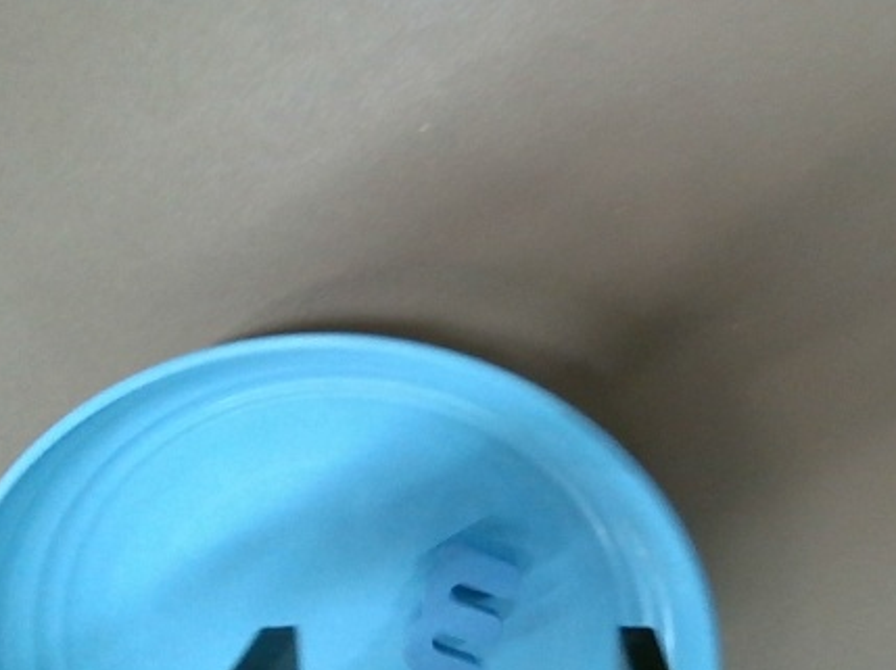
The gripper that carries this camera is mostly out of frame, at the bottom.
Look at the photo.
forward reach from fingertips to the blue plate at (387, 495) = 0.048 meters
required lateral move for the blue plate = Left
